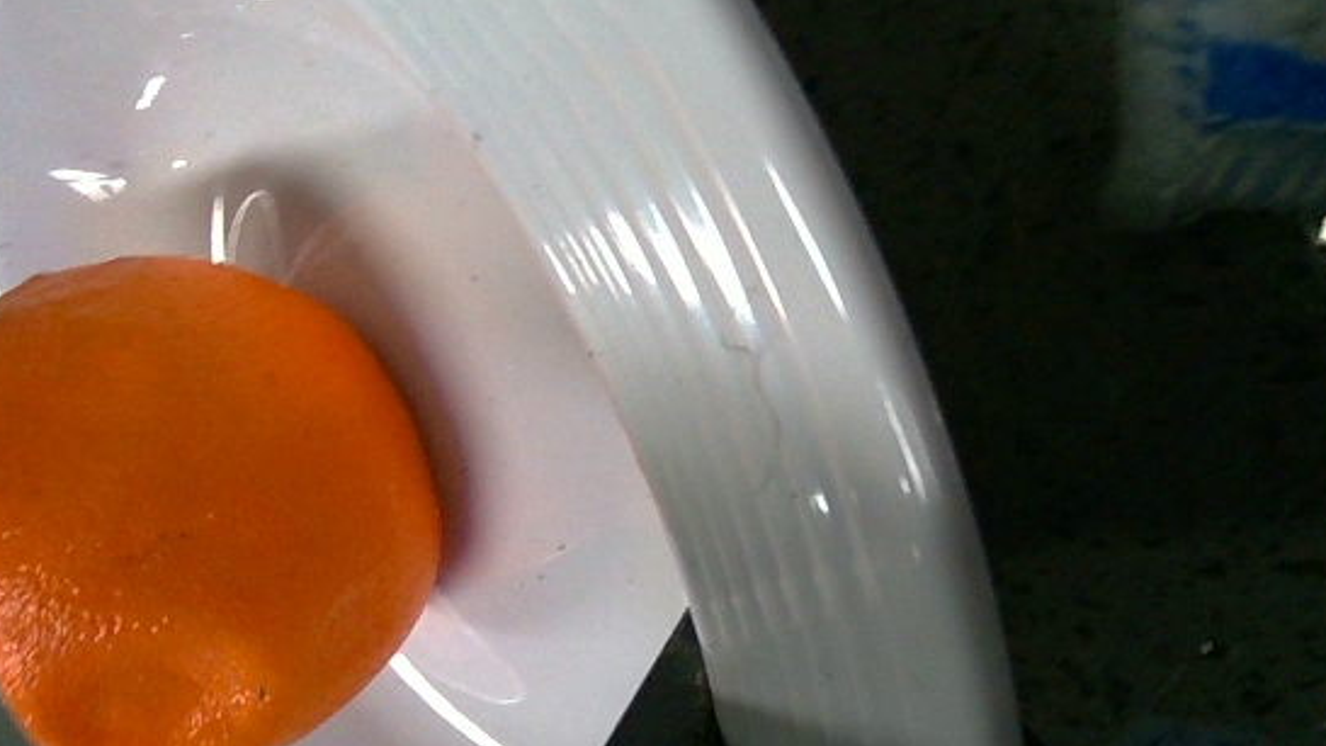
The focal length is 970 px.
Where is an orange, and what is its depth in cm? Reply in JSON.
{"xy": [171, 511], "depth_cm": 11.2}
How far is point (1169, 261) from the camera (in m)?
0.081
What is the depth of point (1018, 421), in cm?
9.7
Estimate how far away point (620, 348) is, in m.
0.070
